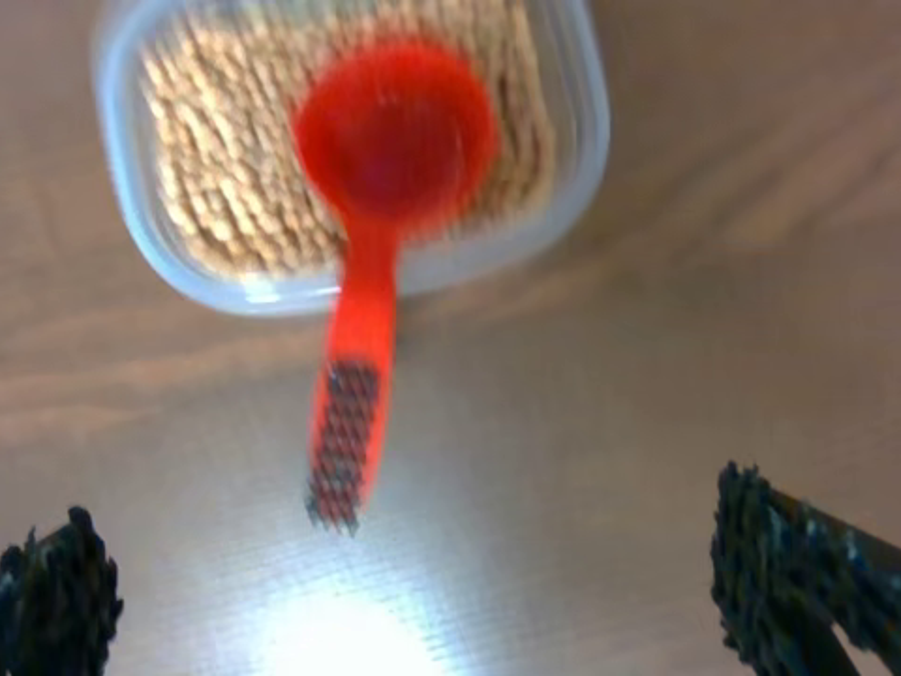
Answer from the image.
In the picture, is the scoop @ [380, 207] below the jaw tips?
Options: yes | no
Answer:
no
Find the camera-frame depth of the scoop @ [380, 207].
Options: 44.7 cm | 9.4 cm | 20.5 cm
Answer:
20.5 cm
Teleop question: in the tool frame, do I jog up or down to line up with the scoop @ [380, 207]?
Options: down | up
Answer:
up
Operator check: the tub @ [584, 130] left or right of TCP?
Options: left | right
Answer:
right
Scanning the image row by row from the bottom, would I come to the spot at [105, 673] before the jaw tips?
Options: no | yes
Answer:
yes
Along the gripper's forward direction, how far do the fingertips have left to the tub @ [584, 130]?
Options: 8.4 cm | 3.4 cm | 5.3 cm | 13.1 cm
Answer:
13.1 cm
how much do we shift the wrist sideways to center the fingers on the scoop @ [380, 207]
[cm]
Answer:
0.4 cm left
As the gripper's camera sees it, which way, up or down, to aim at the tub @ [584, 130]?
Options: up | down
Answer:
up
